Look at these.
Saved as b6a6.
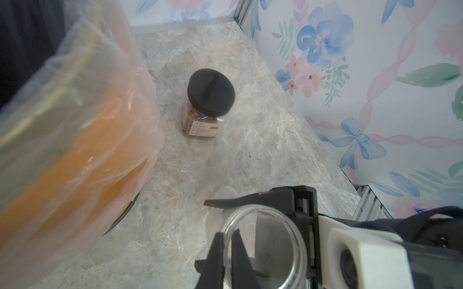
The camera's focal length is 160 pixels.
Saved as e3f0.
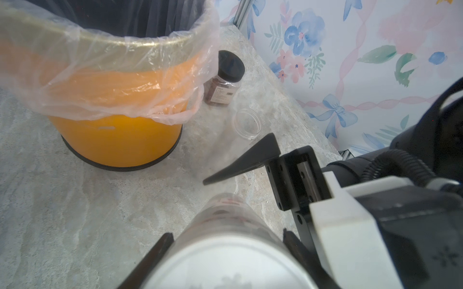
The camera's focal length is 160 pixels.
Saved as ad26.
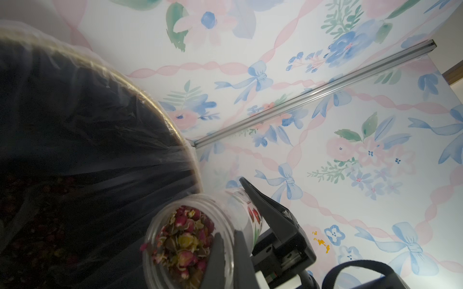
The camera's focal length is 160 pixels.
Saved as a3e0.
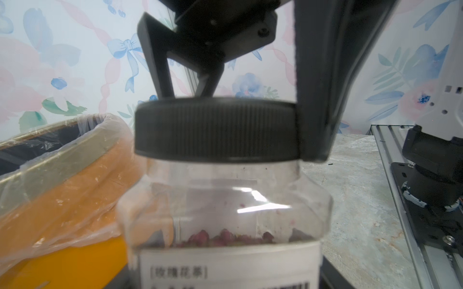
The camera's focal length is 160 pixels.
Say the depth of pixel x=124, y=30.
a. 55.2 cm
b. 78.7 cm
a.

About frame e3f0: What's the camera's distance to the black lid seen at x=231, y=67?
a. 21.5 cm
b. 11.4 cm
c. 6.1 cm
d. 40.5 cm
d.

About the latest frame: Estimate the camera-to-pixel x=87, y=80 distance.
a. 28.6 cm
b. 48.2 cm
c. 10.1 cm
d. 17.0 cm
b.

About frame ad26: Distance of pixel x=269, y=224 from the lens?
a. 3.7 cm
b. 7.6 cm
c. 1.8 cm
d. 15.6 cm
d.

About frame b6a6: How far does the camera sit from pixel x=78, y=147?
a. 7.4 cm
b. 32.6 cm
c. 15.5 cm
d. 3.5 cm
a.

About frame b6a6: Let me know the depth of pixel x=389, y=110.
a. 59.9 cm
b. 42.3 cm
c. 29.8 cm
b.

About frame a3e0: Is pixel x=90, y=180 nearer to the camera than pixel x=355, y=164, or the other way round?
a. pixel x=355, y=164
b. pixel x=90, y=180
b.

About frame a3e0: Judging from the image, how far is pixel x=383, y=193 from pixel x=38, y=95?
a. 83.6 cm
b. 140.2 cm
a.

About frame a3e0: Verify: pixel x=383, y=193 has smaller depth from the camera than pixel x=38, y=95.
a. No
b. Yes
b.

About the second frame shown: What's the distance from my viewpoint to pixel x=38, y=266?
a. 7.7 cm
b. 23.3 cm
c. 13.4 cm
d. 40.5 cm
b.

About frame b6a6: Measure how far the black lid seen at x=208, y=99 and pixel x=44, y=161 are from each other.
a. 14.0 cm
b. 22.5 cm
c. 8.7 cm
b.

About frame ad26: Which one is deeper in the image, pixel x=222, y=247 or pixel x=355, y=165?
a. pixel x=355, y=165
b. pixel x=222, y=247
a.

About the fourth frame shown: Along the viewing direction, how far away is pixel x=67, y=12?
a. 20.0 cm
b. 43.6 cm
b.

